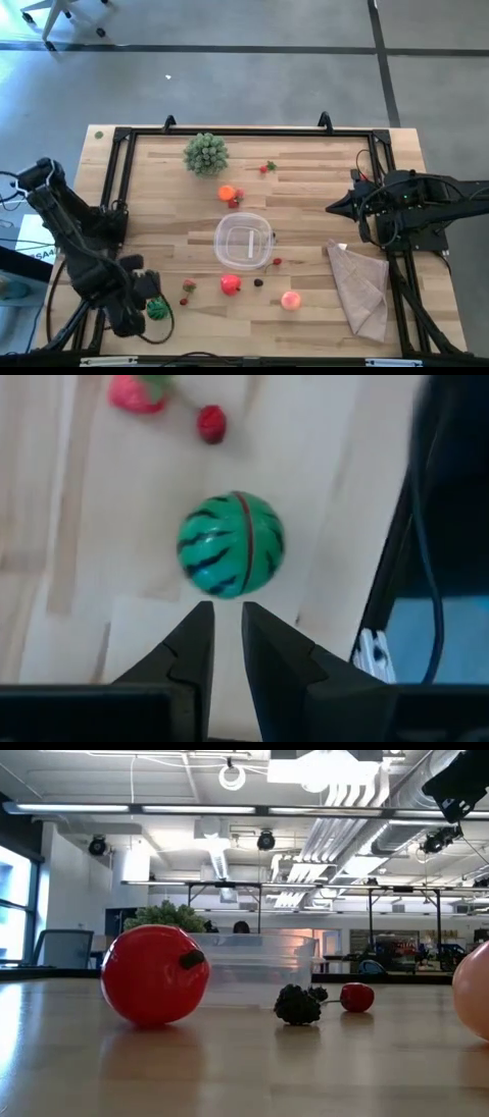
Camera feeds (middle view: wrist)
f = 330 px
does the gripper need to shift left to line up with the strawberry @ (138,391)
yep
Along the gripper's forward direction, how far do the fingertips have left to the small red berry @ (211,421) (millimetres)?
109 millimetres
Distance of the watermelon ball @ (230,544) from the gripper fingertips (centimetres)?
6.2 centimetres
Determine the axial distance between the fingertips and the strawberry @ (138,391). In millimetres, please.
96 millimetres
